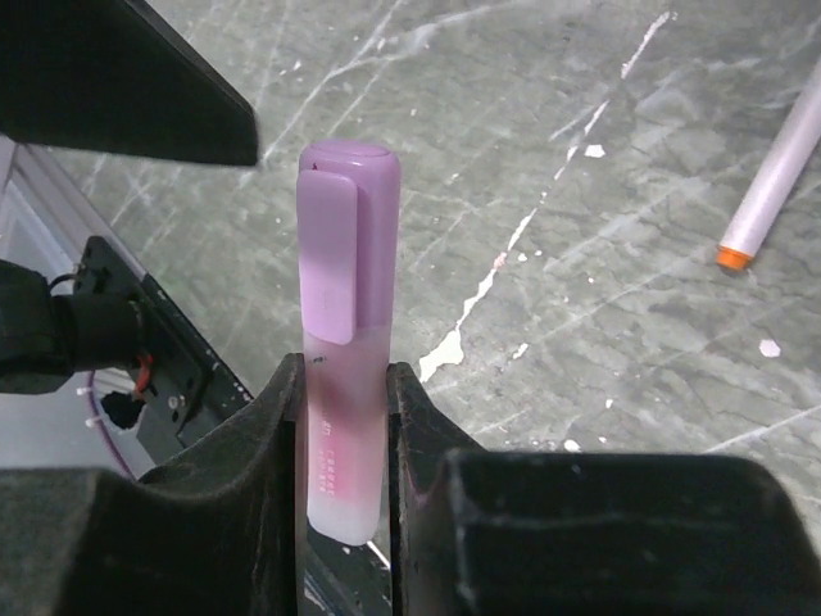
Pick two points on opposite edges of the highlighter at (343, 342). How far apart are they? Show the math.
Real size ≈ 2.1 cm
Edges: (302, 340), (389, 345)
Size in the image = √((389 − 302)² + (345 − 340)²) = 87 px
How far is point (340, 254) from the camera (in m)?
0.121
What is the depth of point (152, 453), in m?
0.474
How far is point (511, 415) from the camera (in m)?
0.289
